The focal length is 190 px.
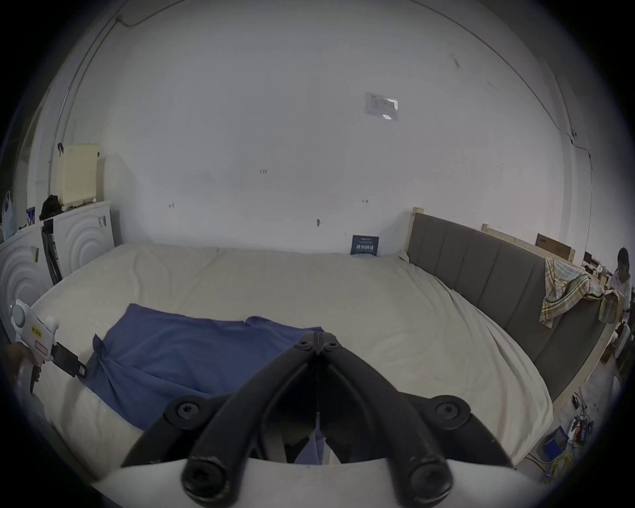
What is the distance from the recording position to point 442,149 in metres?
1.00

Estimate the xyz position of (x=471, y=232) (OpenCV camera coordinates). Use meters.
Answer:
(0.622, -0.086, 0.594)

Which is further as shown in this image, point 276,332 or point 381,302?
point 381,302

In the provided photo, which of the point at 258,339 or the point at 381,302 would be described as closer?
the point at 258,339

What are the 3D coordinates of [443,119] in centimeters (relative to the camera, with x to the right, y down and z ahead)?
(90.1, -96.4, 91.9)

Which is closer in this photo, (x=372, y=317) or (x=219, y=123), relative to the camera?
(x=372, y=317)

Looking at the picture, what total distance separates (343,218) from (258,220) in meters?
0.50

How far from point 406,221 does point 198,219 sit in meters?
1.35

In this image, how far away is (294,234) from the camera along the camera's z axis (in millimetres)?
1112

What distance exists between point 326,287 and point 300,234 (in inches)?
19.62

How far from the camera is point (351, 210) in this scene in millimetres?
1096

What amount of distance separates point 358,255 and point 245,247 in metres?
0.69

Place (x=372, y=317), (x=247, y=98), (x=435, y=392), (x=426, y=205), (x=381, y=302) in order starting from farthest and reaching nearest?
(x=426, y=205) → (x=247, y=98) → (x=381, y=302) → (x=372, y=317) → (x=435, y=392)

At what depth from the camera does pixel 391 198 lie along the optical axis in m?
1.09

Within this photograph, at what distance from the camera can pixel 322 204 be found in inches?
42.09

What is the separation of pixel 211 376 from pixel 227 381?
0.127ft

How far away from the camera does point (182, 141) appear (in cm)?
84.3

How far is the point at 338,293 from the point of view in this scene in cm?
66.3

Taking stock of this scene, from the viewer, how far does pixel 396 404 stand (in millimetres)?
47

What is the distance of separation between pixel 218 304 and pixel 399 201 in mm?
1125

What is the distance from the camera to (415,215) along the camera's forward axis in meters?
1.04

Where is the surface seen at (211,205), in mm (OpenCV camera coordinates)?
(-641, -294, 1004)

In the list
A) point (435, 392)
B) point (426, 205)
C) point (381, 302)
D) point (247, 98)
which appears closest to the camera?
point (435, 392)
